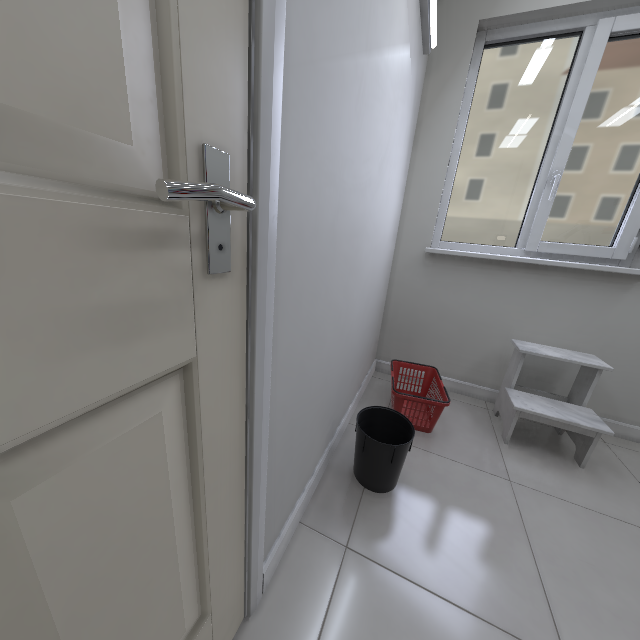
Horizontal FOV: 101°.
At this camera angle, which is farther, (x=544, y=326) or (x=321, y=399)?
(x=544, y=326)

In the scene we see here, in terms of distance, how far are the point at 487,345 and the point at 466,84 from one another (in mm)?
1587

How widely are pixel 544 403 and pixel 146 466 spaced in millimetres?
1803

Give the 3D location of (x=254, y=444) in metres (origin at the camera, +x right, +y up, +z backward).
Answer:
(-0.133, -0.252, -0.532)

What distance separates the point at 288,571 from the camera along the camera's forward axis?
31.91 inches

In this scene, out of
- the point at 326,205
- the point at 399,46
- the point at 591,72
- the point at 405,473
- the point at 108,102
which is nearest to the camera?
the point at 108,102

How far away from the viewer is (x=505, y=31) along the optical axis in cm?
142.0

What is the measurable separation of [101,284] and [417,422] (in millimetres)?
1542

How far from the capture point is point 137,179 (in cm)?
25.5

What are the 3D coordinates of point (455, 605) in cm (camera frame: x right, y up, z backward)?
(39.9, -84.0, -77.2)

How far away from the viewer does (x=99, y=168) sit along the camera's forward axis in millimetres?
226

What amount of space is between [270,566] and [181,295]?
0.87 metres

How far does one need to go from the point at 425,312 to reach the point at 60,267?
1.91m

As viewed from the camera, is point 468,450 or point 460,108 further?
point 460,108

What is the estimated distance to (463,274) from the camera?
1.71 metres

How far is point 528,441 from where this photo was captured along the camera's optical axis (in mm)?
1480

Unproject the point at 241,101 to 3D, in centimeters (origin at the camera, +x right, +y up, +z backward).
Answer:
(-10.1, 28.2, -33.9)

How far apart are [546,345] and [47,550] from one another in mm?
2159

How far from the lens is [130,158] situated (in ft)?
0.80

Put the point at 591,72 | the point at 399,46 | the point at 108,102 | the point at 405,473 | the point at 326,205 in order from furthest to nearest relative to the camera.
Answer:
the point at 591,72 → the point at 405,473 → the point at 399,46 → the point at 326,205 → the point at 108,102

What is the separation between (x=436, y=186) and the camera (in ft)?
5.41

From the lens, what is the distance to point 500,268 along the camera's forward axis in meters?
1.62

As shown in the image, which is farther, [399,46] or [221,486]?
[399,46]
